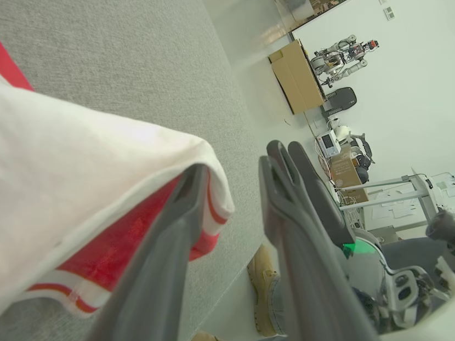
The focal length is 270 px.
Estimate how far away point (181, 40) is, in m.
0.325
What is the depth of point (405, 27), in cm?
299.3
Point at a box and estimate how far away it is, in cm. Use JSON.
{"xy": [296, 77], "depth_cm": 232.0}
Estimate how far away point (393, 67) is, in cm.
309.5
